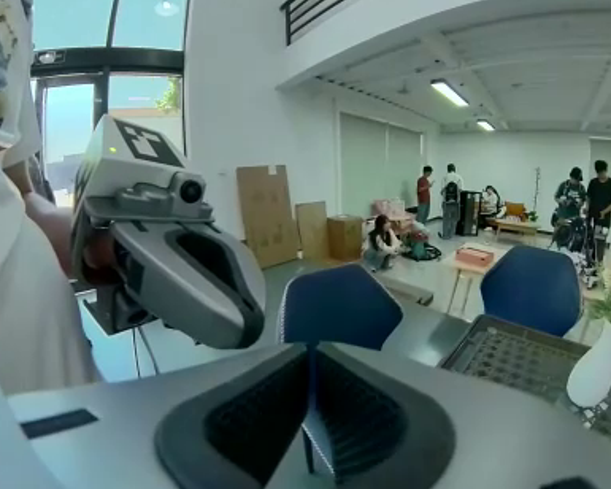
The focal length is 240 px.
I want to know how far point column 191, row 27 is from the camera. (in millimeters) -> 2140
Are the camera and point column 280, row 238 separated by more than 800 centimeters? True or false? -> false
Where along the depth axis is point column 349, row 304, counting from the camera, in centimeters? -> 78.1
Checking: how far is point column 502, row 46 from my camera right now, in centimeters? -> 166.9
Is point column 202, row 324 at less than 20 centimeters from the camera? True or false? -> true
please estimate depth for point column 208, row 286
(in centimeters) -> 12.1
